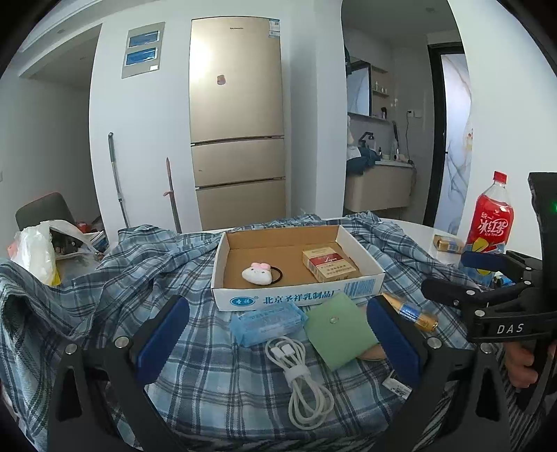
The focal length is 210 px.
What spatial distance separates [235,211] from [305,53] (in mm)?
1265

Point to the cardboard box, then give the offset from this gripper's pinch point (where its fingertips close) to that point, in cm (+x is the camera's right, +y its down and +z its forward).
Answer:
[299, 296], offset (2.8, 4.5, 13.7)

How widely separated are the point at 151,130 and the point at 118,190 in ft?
1.777

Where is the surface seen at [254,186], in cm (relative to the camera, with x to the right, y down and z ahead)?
(-13.8, -27.7, 120.8)

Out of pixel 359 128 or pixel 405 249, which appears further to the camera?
pixel 359 128

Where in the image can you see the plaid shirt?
[216,376]

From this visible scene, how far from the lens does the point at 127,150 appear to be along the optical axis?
1253 mm

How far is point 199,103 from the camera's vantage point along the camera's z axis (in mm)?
919

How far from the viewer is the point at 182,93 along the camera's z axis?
4.016 feet

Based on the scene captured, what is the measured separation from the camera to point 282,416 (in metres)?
0.141

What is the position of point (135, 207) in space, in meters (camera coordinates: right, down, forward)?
(-1.158, -0.221, 1.450)

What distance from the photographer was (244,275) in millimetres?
316

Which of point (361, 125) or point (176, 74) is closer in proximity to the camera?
point (176, 74)

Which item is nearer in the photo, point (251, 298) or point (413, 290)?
point (251, 298)

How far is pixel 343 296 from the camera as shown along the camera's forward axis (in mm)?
264

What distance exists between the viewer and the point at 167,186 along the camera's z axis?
58.35 inches

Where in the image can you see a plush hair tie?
(258, 273)

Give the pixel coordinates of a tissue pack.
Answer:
[266, 322]

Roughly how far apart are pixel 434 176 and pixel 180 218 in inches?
91.71

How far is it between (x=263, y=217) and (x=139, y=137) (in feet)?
3.791

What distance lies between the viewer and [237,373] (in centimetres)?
17.8
